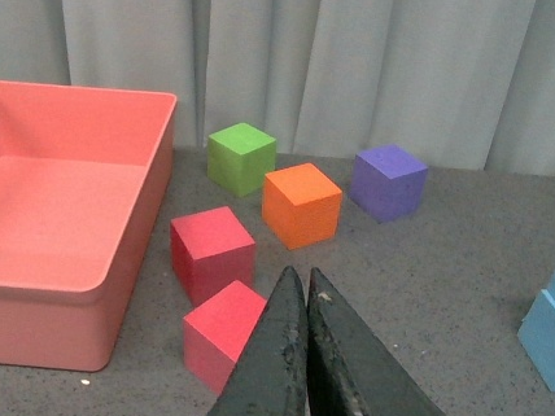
1. Depth to the red cube seen at (221, 329), please.
A) 180.0 cm B) 17.4 cm C) 82.5 cm D) 37.9 cm
D
2. Depth to the point at (390, 271), please.
A) 25.2 cm B) 53.9 cm C) 17.2 cm D) 36.9 cm
B
3. Depth to the point at (77, 241), please.
A) 123.5 cm B) 80.6 cm C) 52.6 cm
C
4. Depth to the point at (392, 100), please.
A) 101.4 cm B) 47.1 cm C) 69.1 cm D) 32.1 cm
C
5. Depth to the point at (278, 232), please.
A) 226.1 cm B) 113.0 cm C) 56.5 cm
C
6. Depth to the point at (43, 7), please.
A) 29.3 cm B) 62.4 cm
B
7. Find the depth of the point at (143, 250).
A) 100.0 cm B) 50.1 cm C) 199.4 cm
B
8. So how far away from us is the point at (30, 300) in this picture?
A) 147.5 cm B) 71.1 cm C) 34.2 cm
C
